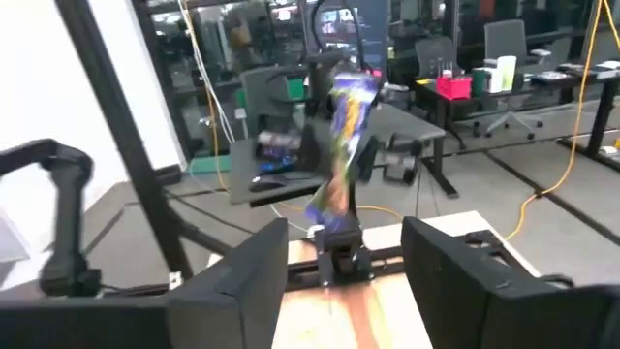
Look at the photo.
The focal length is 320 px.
[request] Is the surface at (366, 303) in excess of 1 ft from the lens? Write 1 for yes and 0 for no.
[reply] 1
[request] What distance separates the surface at (262, 18) from the camera?
[reply] 11.4 ft.
[request] Verify: the surface at (532, 136) has smaller depth from the camera than the surface at (595, 268). Write 1 for yes and 0 for no.
[reply] 0
[request] Based on this photo, what's the distance between the surface at (262, 18) and the surface at (385, 211)?
[reply] 8.3 ft.
[request] Check if the surface at (246, 152) is closer to camera than the surface at (466, 86). Write 1 for yes and 0 for no.
[reply] 1
[request] what is distance of the surface at (385, 211) to the camera
[reply] 8.2 ft.
[request] how far away is the surface at (466, 86) from the surface at (246, 152)
[reply] 5.4 ft.
